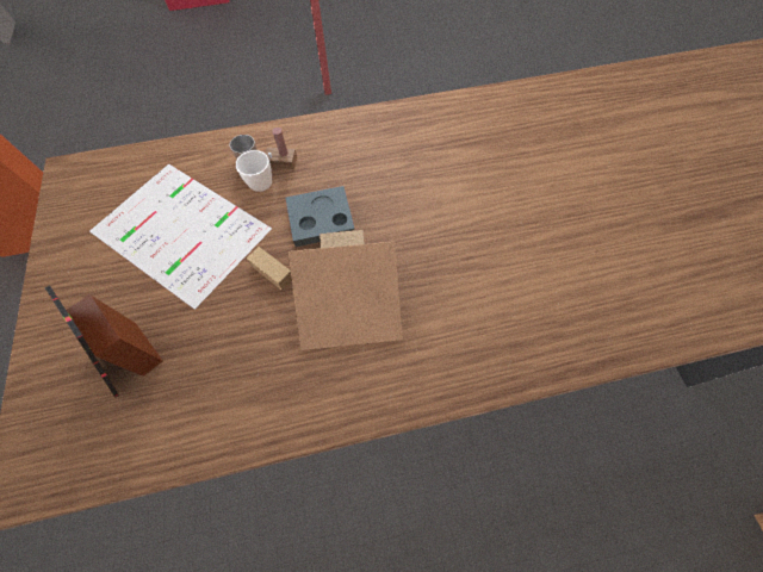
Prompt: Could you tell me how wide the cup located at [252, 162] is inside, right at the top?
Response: 2.4 in

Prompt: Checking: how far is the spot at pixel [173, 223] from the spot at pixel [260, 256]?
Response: 8.7 in

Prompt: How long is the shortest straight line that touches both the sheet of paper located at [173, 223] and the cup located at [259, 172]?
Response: 1.9 in

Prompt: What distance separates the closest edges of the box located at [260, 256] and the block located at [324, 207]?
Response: 2.0 in

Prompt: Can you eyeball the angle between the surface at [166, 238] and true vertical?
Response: 90°

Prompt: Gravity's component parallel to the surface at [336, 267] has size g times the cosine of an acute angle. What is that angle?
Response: 55°

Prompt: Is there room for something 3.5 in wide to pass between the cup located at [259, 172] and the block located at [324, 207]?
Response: nope

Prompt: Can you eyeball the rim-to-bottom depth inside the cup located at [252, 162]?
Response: 2.2 in

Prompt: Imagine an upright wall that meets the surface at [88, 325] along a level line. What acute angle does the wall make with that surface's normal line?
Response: 0°

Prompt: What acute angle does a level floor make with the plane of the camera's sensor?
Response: 26°

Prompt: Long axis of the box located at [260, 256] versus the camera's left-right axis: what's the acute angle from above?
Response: 38°

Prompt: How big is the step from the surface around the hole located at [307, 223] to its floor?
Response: 0.5 in

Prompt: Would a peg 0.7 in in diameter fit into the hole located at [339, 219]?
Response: yep

